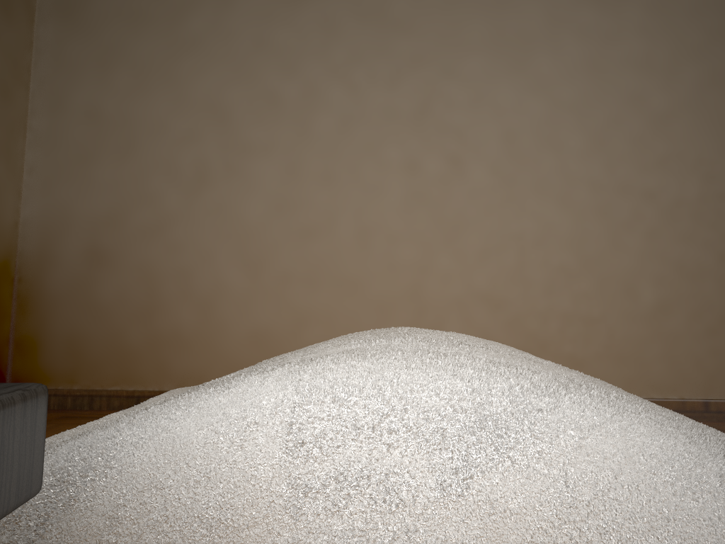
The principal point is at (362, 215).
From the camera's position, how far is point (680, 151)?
3.05 meters

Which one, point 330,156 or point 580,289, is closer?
point 580,289

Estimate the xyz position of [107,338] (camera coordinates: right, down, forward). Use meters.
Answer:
(-1.29, 0.62, 3.17)

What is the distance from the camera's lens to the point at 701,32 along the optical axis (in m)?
3.12

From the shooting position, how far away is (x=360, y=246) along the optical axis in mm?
3121

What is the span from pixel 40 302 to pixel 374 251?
175 centimetres

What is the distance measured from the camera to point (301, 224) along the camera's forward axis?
3.16 meters

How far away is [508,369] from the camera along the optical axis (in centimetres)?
43

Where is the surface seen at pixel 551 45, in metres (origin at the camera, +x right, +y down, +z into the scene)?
(0.96, -0.86, 3.17)

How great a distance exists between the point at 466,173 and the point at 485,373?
9.11 ft

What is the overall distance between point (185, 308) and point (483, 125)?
176 cm

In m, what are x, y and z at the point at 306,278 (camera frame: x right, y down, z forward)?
(-0.28, 0.31, 3.12)

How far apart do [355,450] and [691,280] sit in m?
3.05

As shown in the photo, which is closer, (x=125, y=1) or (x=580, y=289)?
(x=580, y=289)

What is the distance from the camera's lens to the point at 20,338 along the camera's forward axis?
321 centimetres

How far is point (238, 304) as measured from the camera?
3.14 m

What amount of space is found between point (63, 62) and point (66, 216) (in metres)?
0.84

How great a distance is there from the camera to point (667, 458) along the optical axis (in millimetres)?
355

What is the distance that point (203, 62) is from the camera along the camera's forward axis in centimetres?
332

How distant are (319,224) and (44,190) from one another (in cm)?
148
